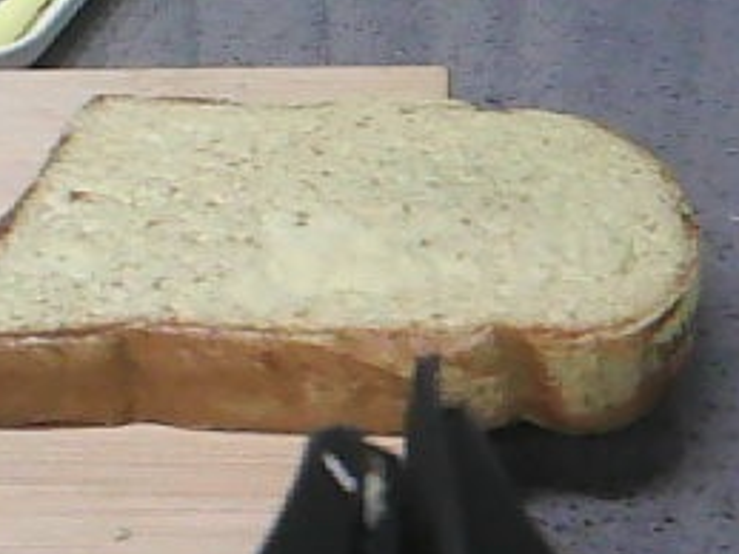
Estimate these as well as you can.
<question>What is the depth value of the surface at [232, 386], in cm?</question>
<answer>25.0 centimeters</answer>
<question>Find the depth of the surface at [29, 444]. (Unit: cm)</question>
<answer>25.4 centimeters</answer>
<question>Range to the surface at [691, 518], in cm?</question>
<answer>25.3 centimeters</answer>
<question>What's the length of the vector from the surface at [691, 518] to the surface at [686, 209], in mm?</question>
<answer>64 millimeters</answer>
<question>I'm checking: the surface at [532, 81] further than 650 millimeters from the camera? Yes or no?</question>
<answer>no</answer>
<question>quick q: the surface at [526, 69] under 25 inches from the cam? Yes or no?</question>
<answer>yes</answer>
